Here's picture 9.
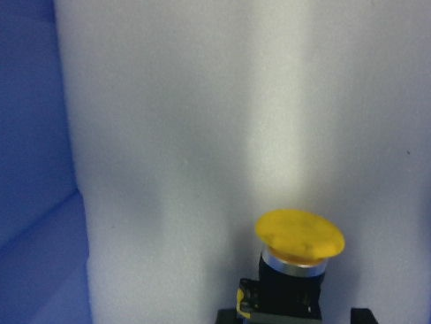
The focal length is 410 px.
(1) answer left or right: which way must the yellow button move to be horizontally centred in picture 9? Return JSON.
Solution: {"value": "left"}
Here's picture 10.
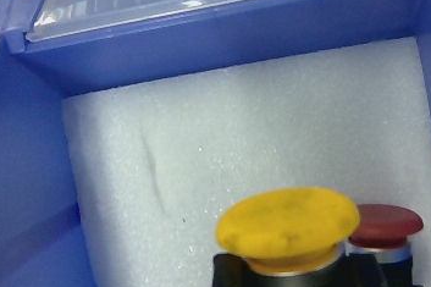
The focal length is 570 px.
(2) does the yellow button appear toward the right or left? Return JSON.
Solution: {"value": "right"}
